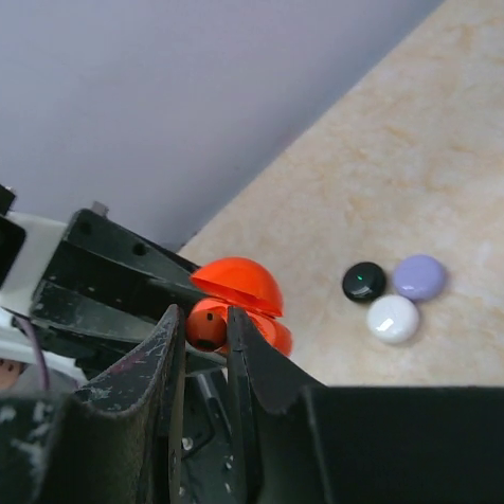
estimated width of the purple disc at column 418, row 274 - 4.8 centimeters.
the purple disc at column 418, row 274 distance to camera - 41.0 centimeters.
